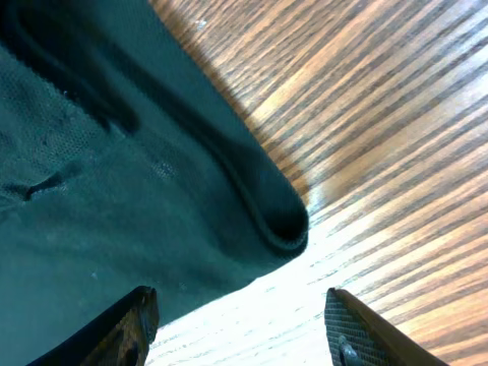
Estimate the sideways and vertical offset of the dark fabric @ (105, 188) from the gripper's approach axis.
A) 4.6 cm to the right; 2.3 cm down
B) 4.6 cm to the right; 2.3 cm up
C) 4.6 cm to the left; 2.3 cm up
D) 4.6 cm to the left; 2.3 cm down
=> C) 4.6 cm to the left; 2.3 cm up
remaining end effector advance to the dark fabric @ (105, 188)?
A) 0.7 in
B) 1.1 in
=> B) 1.1 in
